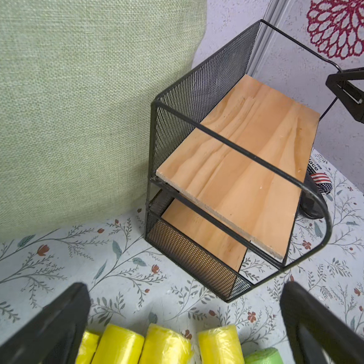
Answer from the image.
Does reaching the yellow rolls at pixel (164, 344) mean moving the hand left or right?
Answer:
From what I can see, left.
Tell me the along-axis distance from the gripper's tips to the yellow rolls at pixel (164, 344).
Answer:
I'd say 71 millimetres.
